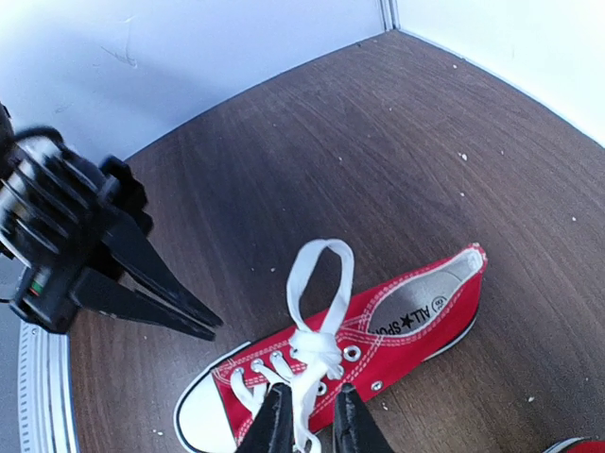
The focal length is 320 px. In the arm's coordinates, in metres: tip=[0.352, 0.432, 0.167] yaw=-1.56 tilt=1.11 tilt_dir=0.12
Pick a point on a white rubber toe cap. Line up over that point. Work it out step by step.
White rubber toe cap: at (200, 417)
Going straight down, the gripper lands at: (359, 422)
Error right in the image ≈ -0.105 m
Error up in the image ≈ 0.000 m
Image right, in the arm's axes = (cos(yaw), sin(yaw)) = (cos(-1.56), sin(-1.56)) = (0.011, -1.000)
Image up, in the arm's axes = (-sin(yaw), cos(yaw)) = (1.000, 0.011)
Move = error right * image right + error up * image up = -0.105 * (0.011, -1.000) + 0.000 * (1.000, 0.011) = (-0.001, 0.105) m
Goal = tip + move = (0.352, 0.432) + (-0.001, 0.105) = (0.351, 0.537) m
Distance to move = sqrt((-0.001)^2 + 0.105^2) = 0.105 m
Lined up before the move (within 0.02 m)? 0.105 >= 0.02, so no
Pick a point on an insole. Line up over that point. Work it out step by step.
Insole: at (408, 309)
Going straight down, the gripper lands at: (359, 422)
Error right in the image ≈ 0.046 m
Error up in the image ≈ 0.079 m
Image right, in the arm's axes = (cos(yaw), sin(yaw)) = (cos(-1.56), sin(-1.56)) = (0.011, -1.000)
Image up, in the arm's axes = (-sin(yaw), cos(yaw)) = (1.000, 0.011)
Move = error right * image right + error up * image up = 0.046 * (0.011, -1.000) + 0.079 * (1.000, 0.011) = (0.080, -0.045) m
Goal = tip + move = (0.352, 0.432) + (0.080, -0.045) = (0.432, 0.387) m
Distance to move = sqrt(0.080^2 + (-0.045)^2) = 0.092 m
Lined up before the move (within 0.02 m)? 0.092 >= 0.02, so no
